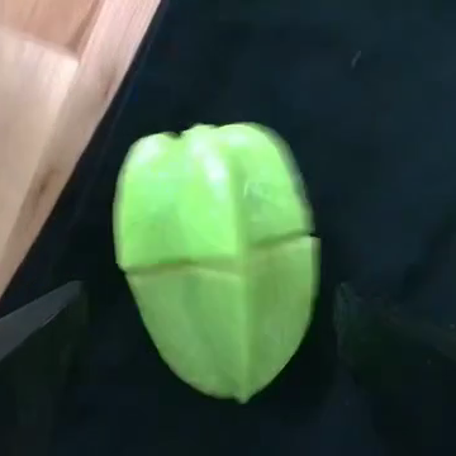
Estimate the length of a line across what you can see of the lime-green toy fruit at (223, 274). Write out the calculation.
Actual size ~ 7.0 cm
Edge pixels: (185, 130), (255, 392)
Apparent size = sqrt((255 - 185)**2 + (392 - 130)**2) = 271 px
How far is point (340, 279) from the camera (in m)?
0.13
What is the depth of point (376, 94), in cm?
13.1
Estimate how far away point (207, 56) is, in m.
0.13
